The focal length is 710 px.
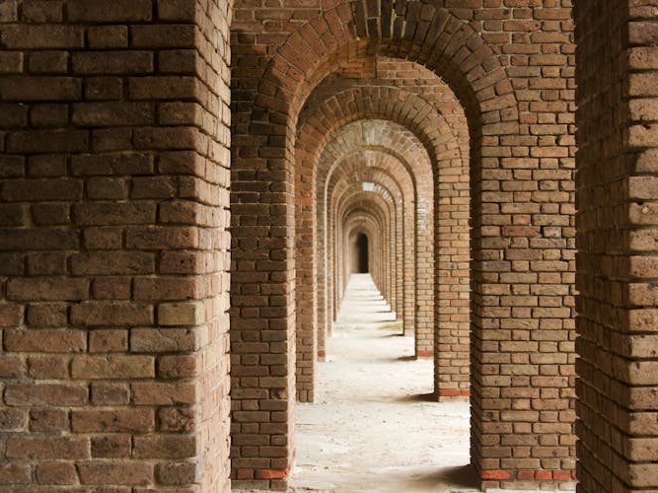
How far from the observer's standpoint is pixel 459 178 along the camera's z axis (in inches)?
374

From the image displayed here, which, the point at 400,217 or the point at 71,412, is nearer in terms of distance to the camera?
the point at 71,412

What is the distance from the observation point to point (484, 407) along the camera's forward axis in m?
5.91

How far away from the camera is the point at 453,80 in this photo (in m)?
6.38

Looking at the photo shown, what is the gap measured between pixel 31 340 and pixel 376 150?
38.3 ft

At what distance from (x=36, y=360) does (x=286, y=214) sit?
11.7 ft

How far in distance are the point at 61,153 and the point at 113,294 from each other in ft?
1.91

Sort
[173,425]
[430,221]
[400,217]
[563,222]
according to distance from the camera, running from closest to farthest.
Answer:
1. [173,425]
2. [563,222]
3. [430,221]
4. [400,217]

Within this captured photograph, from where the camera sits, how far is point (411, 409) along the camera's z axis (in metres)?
9.30

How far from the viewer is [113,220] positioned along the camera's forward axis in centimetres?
273

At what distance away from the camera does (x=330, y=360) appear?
42.9ft

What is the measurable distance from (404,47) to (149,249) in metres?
4.19

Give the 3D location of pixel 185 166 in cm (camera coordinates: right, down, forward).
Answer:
(-55, -31, 273)

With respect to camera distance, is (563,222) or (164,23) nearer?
(164,23)

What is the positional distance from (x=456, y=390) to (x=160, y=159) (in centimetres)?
765

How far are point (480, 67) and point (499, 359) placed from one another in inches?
96.6

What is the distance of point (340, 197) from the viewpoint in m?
21.4

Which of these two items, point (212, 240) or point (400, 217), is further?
point (400, 217)

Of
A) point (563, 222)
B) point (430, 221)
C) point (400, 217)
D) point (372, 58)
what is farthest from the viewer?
point (400, 217)

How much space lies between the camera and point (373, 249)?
42.3m

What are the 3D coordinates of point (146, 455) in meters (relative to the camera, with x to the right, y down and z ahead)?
(-0.69, 0.79, 2.71)

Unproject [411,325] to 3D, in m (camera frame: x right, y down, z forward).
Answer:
(1.90, 1.82, 16.40)

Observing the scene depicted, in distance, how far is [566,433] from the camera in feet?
19.4
